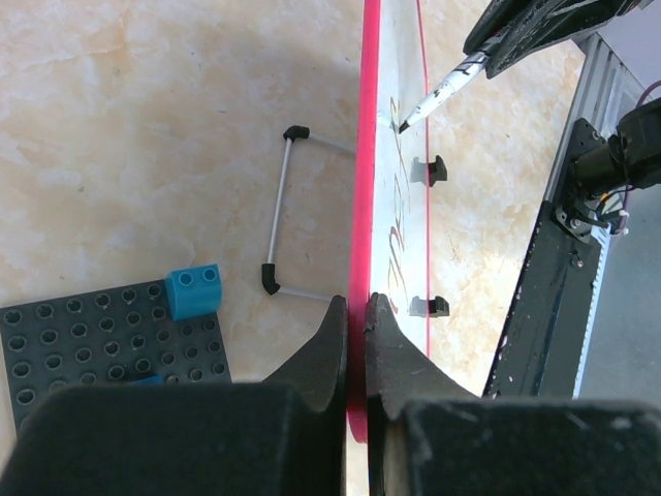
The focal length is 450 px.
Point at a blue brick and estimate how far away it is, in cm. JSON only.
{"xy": [193, 284], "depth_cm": 29.8}
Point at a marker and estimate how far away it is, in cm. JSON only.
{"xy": [470, 67], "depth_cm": 22.7}
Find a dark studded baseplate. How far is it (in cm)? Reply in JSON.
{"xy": [102, 336], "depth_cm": 29.1}
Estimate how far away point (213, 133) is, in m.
0.374
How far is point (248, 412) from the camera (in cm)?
3.4
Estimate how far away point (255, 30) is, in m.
0.419
